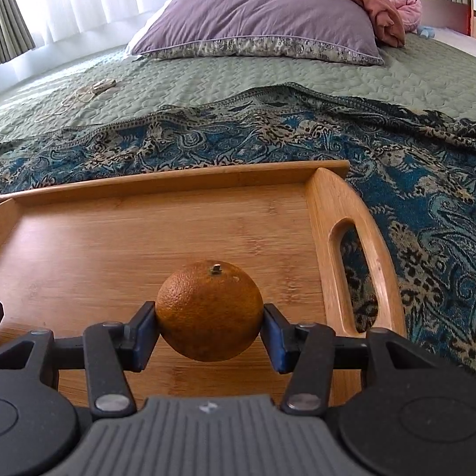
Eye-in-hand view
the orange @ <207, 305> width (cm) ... 4.2
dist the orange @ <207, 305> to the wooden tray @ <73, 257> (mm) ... 175
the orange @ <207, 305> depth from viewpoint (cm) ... 11.9
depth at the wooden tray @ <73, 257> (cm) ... 25.3
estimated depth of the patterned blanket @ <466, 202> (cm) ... 23.0
